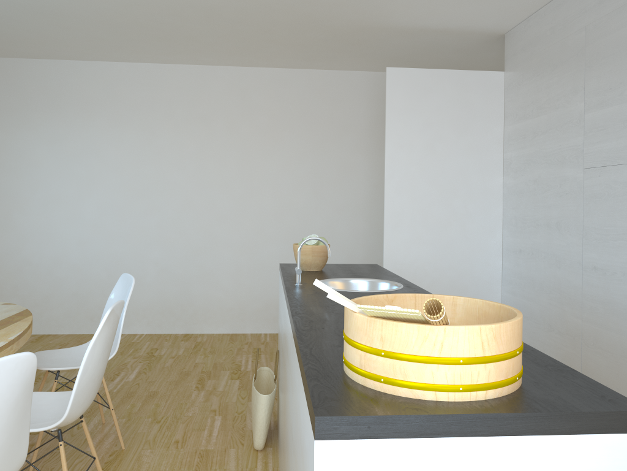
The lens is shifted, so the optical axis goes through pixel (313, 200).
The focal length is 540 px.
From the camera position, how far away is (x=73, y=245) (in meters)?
5.35

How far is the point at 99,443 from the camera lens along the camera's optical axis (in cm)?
294

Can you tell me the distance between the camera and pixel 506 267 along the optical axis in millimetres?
4260

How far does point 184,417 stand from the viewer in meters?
3.31

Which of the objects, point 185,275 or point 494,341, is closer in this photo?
point 494,341

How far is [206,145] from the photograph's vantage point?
5471 millimetres

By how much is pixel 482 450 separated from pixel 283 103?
191 inches

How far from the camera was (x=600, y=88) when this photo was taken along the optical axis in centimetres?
309

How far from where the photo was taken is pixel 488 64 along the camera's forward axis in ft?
17.3

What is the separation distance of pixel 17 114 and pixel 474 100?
4.30 meters

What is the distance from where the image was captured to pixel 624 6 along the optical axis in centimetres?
289

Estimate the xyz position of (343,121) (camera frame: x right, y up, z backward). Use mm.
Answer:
(307, 826, -5595)

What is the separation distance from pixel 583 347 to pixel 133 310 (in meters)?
4.05

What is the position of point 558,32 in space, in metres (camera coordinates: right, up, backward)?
(1.60, 1.11, -3.55)

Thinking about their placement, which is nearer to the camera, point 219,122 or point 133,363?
point 133,363

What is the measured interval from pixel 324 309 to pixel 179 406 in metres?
2.08

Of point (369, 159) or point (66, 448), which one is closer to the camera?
point (66, 448)

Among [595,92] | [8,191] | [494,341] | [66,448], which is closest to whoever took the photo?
[494,341]

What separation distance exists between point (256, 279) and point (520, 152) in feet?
9.27

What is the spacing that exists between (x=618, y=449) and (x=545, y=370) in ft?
0.81

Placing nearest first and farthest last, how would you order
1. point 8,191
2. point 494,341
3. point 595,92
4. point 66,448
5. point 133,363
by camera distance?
point 494,341 → point 66,448 → point 595,92 → point 133,363 → point 8,191

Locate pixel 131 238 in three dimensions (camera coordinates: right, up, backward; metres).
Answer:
(-1.81, -0.37, -5.40)

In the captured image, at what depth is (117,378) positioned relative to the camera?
403cm
